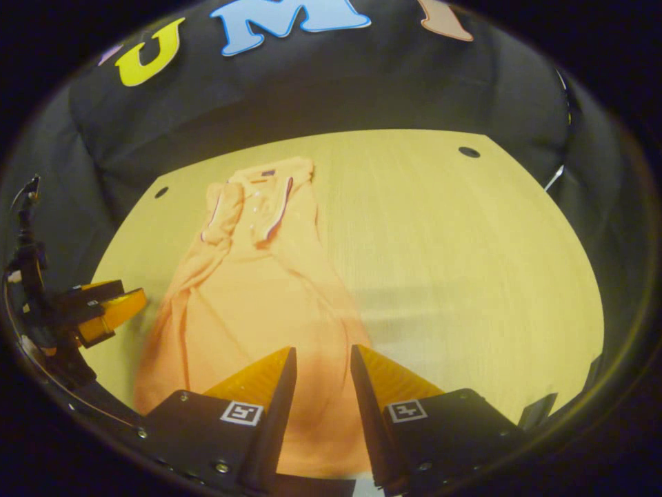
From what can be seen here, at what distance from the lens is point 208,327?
0.224m

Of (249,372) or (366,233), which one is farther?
(366,233)

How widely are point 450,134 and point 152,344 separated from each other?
82.1 centimetres

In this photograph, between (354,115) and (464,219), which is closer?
(464,219)

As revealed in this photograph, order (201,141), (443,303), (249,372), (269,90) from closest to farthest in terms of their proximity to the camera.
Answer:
(249,372)
(443,303)
(269,90)
(201,141)

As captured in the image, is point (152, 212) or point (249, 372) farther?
point (152, 212)

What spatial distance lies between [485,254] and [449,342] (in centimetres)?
13.8

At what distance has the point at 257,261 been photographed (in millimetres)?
281

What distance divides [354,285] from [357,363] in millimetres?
126

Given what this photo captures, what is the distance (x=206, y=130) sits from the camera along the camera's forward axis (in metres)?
0.481

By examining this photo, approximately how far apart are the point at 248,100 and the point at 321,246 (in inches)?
19.26

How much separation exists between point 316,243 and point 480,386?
274mm

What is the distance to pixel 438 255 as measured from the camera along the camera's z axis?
0.813 ft

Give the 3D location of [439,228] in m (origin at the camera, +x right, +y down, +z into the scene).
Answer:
(0.149, -0.032, 0.276)

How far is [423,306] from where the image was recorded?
8.32 inches

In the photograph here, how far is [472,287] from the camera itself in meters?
0.213

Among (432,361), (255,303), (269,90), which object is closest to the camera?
(432,361)

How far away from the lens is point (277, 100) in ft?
1.400

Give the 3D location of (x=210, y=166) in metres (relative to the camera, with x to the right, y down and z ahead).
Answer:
(-0.350, -0.278, 0.538)

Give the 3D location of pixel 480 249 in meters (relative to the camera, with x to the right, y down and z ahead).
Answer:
(0.197, 0.000, 0.242)

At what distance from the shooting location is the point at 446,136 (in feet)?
1.529

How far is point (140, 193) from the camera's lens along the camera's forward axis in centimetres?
56.8

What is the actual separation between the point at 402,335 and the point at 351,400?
8.8 centimetres
